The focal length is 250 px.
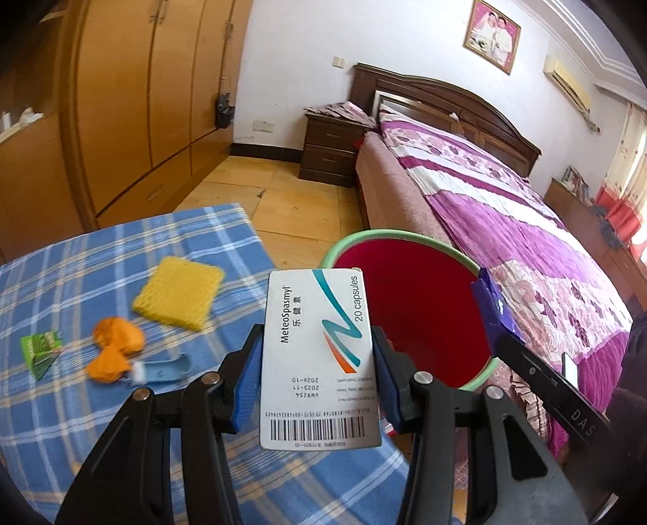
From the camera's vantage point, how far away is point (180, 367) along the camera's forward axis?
175mm

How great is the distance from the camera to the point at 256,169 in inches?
71.30

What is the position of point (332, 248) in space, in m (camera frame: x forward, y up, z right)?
(0.290, 0.022, 0.015)

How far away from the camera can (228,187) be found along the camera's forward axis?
1.542m

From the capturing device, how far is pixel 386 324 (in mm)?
451

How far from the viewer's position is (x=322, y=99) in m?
1.666

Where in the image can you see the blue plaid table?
(101, 262)

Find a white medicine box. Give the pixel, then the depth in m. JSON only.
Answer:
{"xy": [319, 359], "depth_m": 0.099}

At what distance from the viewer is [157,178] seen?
0.944 meters

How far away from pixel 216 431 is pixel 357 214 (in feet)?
5.237

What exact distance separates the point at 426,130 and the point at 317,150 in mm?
839

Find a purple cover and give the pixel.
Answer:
(505,226)

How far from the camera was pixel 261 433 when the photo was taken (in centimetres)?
7.9

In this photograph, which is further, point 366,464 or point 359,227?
point 359,227

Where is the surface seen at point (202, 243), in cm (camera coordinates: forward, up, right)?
(30.2, 3.2, -15.5)

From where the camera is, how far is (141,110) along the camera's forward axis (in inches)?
25.30

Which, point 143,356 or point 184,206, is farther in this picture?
point 184,206

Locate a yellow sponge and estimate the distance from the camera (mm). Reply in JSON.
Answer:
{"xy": [178, 292], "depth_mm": 221}

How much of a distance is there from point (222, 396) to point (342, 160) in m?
1.830

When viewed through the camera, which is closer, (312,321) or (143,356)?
(312,321)

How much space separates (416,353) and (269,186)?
1.520m

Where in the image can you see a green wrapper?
(40, 349)
